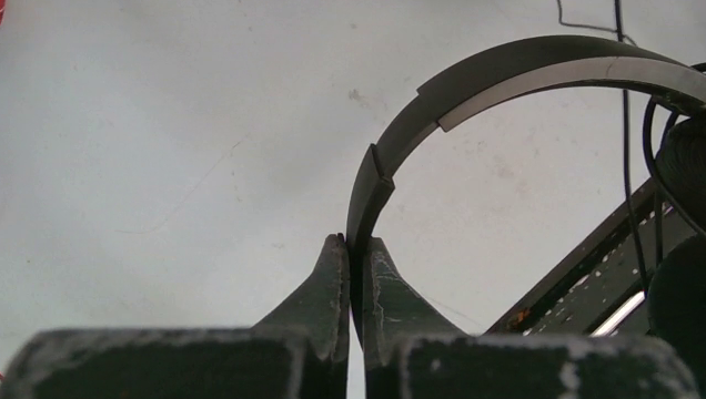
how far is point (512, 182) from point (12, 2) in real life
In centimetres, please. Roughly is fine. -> Point (12, 2) and point (512, 182) are 54 centimeters apart.
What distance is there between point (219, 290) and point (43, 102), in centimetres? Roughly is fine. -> Between point (219, 290) and point (43, 102), the distance is 26 centimeters.
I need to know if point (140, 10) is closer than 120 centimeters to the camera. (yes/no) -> yes
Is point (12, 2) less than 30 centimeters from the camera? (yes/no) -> no
